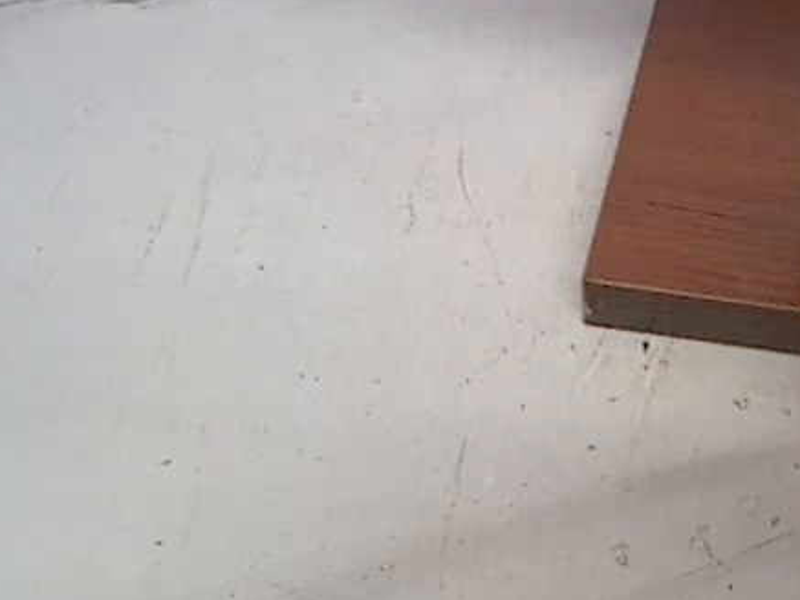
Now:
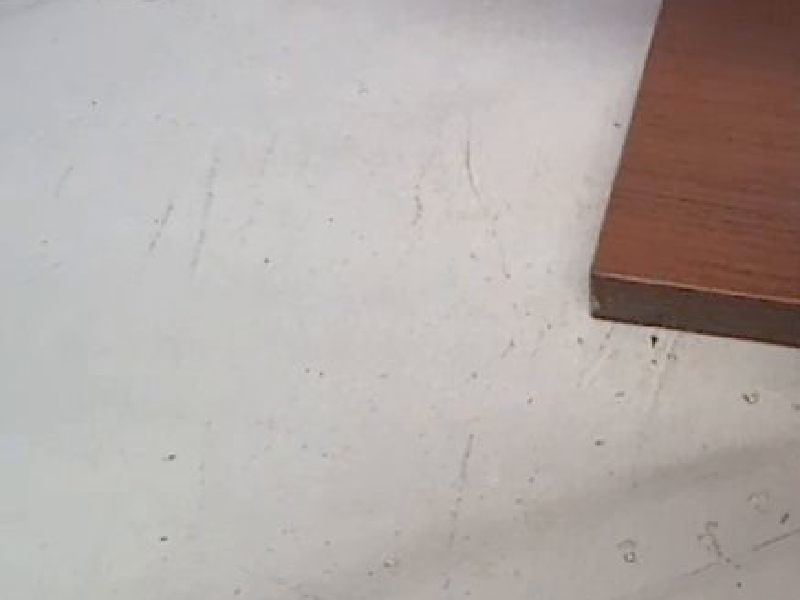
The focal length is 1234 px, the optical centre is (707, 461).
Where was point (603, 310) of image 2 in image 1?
[595, 316]
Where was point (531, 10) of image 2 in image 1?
[523, 19]
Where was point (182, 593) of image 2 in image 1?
[177, 596]
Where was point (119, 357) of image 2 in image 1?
[114, 363]
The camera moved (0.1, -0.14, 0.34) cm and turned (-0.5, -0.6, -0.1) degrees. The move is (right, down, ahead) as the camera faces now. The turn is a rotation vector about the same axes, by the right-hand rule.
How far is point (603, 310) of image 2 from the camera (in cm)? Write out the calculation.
In image 1: (595, 316)
Lens distortion: small, but non-square pixels can throw off triangulation
Depth ~ 32.6 cm
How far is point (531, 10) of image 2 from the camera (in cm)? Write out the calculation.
In image 1: (523, 19)
Lens distortion: small, but non-square pixels can throw off triangulation
Depth ~ 40.8 cm
